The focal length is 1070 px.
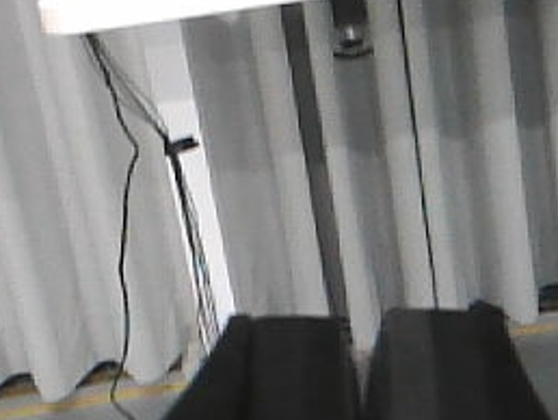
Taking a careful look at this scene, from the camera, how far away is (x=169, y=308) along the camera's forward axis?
6.181 ft

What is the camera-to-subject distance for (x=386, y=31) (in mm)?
1612

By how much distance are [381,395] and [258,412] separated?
11mm

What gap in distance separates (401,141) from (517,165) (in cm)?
20.3

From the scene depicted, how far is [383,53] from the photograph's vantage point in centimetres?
162.8

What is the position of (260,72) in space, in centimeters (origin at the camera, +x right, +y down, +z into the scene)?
(-3.0, -21.3, 165.5)

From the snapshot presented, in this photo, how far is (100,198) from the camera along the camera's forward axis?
1.756m

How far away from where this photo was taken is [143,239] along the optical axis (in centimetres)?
181.6

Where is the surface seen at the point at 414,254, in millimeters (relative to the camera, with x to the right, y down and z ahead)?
(224, 75, 1777)

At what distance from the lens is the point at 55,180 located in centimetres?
180.3

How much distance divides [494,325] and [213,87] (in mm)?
1603

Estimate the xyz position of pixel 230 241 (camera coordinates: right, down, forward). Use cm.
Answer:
(-8.0, 5.2, 178.0)

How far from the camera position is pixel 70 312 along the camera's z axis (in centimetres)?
187.1

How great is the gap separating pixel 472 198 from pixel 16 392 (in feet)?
2.811

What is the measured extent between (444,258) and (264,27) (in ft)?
1.608

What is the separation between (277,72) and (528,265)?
0.549m

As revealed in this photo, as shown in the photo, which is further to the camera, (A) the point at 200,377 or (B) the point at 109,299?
(B) the point at 109,299

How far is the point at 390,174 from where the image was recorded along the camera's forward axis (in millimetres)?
1727

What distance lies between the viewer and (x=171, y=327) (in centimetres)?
189.6
